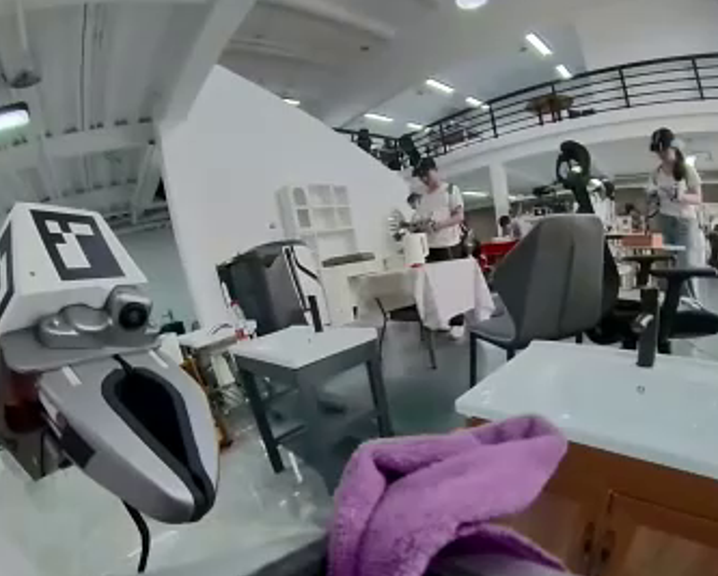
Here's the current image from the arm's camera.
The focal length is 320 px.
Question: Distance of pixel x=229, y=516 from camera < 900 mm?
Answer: no

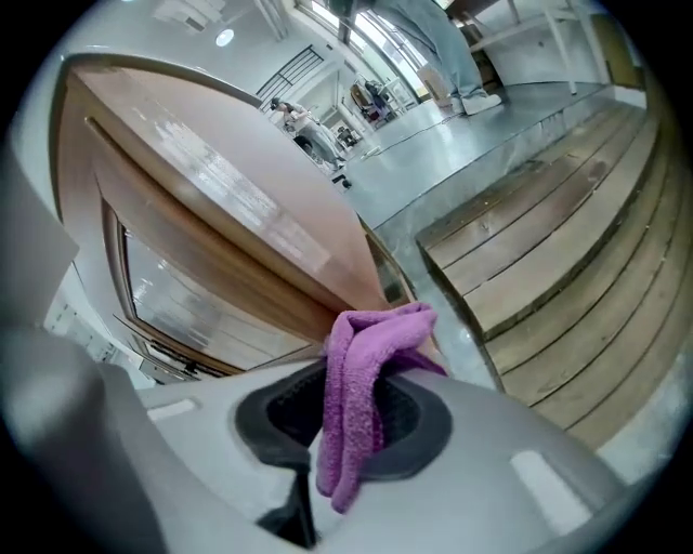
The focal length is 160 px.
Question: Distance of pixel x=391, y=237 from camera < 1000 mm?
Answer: yes

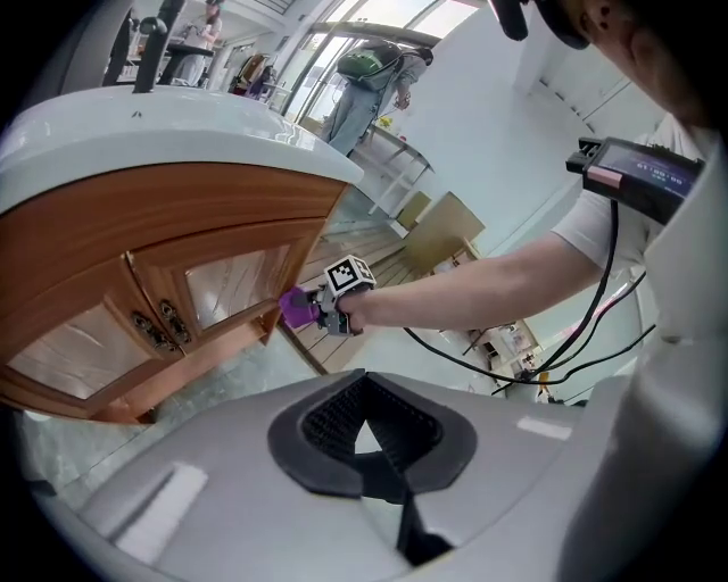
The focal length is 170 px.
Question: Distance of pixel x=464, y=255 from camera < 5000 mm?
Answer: yes

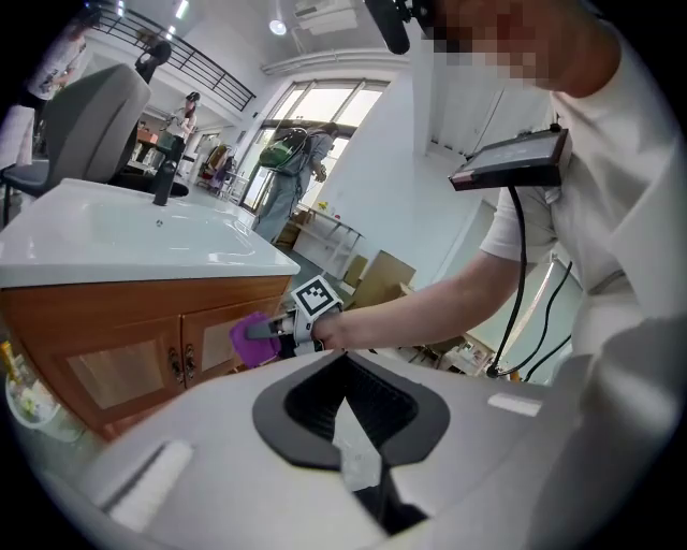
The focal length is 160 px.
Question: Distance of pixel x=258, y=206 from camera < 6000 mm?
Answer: yes

